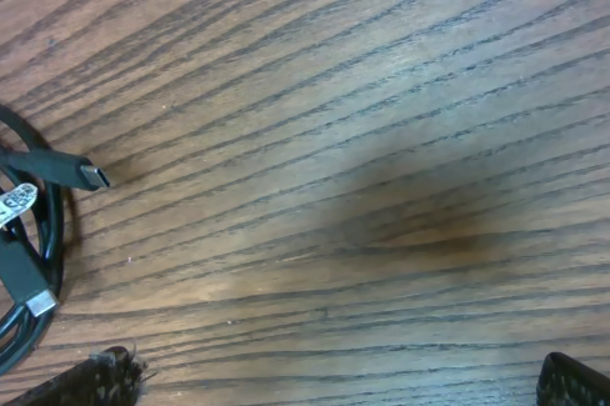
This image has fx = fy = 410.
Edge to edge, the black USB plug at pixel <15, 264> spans 1.5 centimetres.
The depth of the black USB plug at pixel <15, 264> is 14.7 centimetres.
